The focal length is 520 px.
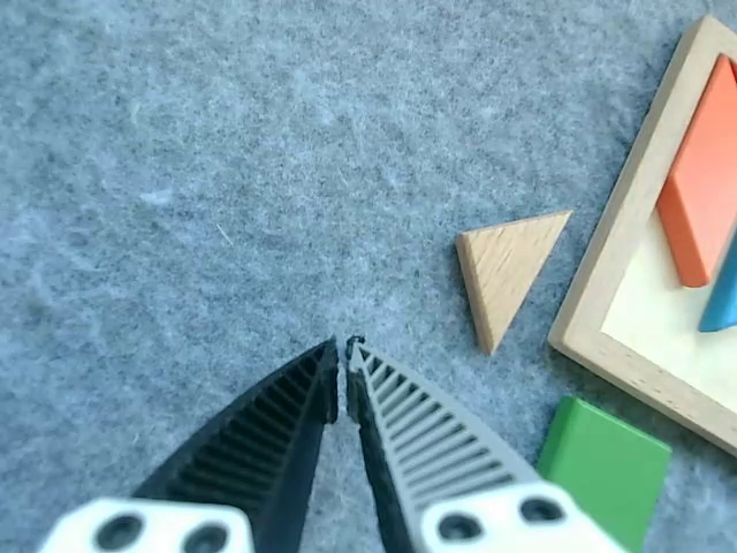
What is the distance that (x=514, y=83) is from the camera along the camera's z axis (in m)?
0.159

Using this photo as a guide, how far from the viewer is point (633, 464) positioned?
0.142 m

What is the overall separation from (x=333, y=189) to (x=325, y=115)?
0.069 feet

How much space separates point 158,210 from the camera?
13.4 cm

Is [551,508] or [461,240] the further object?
[461,240]

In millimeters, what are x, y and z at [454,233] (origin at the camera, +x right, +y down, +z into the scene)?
(25, -13, 149)

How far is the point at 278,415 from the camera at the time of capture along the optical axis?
0.101 metres

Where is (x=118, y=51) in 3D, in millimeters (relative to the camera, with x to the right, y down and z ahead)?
(-65, -59, 137)

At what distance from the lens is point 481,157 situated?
0.154 meters

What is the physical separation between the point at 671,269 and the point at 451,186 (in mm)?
73

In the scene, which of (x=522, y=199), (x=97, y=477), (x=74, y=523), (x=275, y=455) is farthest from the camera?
(x=522, y=199)

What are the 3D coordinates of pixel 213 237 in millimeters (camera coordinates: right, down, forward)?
(-40, -10, 136)

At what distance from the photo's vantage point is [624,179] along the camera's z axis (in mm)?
156

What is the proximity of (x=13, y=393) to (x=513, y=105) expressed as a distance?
0.154m

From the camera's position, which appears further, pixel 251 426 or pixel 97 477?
pixel 97 477

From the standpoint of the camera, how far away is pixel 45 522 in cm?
12.0

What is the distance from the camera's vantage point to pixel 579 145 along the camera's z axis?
0.161 metres

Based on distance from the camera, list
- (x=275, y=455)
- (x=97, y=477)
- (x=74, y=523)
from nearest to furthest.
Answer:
(x=74, y=523), (x=275, y=455), (x=97, y=477)

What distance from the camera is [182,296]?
13.2 centimetres

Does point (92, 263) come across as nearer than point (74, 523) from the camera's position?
No

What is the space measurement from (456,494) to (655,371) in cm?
9.6

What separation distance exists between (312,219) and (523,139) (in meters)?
0.069

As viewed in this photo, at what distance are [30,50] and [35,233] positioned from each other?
4.8 cm
